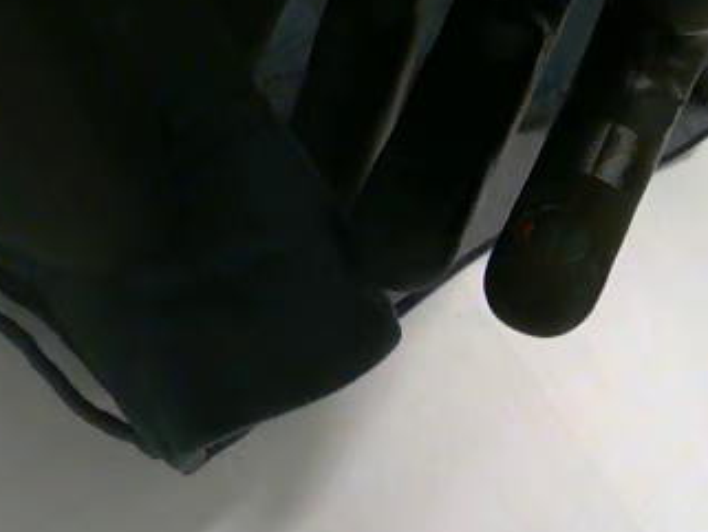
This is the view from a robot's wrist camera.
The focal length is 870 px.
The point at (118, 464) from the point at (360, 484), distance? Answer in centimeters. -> 6.0 centimeters
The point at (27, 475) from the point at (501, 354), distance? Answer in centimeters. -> 14.5 centimeters
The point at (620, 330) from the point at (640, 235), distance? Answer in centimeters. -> 5.2 centimeters
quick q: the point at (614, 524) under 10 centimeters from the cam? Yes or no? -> no
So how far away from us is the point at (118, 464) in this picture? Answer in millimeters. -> 171 millimeters
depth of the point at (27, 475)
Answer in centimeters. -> 15.9 centimeters
